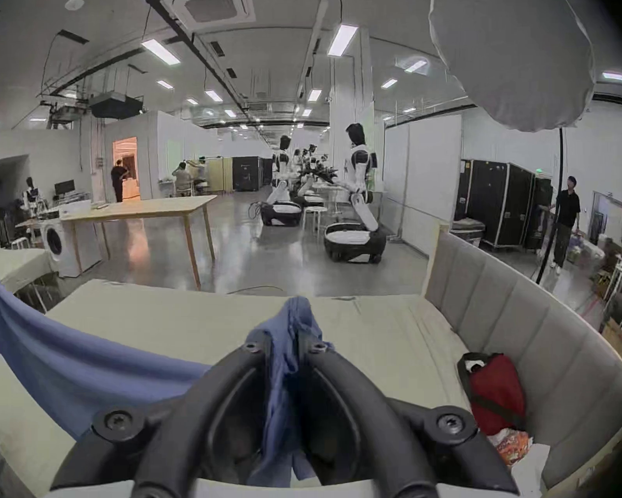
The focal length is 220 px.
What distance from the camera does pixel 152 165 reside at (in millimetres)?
5214

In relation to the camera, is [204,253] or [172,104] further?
[172,104]

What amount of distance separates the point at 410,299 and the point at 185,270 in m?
2.181

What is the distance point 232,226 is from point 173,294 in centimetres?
303.7

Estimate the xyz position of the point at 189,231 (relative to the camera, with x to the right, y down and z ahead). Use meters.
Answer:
(-1.011, -0.144, 1.654)

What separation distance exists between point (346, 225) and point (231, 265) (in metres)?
1.415

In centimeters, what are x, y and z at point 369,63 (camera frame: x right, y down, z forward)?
(166.7, -477.0, 432.2)

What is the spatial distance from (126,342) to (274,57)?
7.911 meters

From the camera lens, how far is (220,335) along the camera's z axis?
2.421 feet

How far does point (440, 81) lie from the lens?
216.63 inches

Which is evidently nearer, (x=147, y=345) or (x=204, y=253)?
(x=147, y=345)

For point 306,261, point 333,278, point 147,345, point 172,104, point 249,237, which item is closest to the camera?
point 147,345

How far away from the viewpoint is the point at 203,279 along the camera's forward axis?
2015 millimetres

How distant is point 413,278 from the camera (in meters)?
2.184

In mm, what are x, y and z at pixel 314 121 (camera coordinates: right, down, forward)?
(198, -4489, 6979)

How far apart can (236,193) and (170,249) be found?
4964 millimetres

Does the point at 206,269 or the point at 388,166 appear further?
the point at 388,166

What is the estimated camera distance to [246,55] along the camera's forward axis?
4954 millimetres

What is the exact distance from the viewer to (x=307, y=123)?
6.916 metres

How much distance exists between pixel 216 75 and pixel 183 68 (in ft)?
7.394

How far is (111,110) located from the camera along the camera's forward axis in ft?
11.775

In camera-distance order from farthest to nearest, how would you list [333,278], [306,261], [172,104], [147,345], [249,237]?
[172,104], [249,237], [306,261], [333,278], [147,345]

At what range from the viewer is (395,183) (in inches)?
127.94
